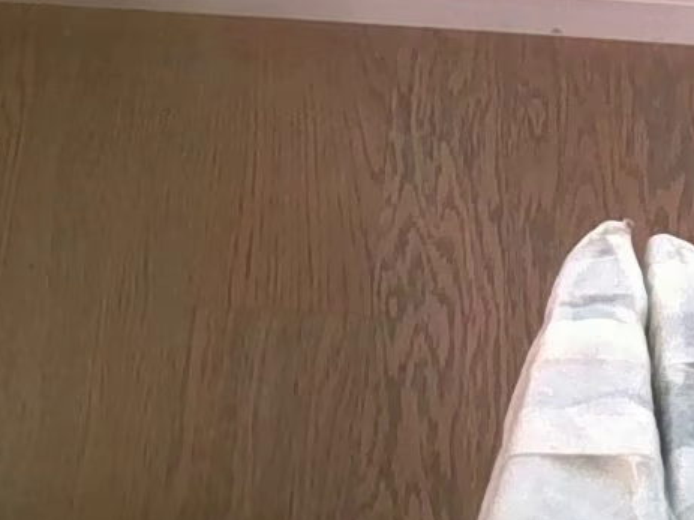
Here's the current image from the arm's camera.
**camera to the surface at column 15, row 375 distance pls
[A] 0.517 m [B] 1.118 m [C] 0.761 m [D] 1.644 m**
C

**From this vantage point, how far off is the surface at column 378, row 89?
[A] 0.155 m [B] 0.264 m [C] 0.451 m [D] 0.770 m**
D

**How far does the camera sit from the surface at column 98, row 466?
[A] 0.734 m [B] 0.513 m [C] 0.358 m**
A

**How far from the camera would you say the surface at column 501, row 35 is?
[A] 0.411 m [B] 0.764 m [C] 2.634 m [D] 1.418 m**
B

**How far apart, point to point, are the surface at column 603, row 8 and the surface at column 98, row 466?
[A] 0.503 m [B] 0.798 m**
A

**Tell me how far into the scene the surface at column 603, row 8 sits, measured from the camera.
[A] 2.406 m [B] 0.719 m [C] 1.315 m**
B

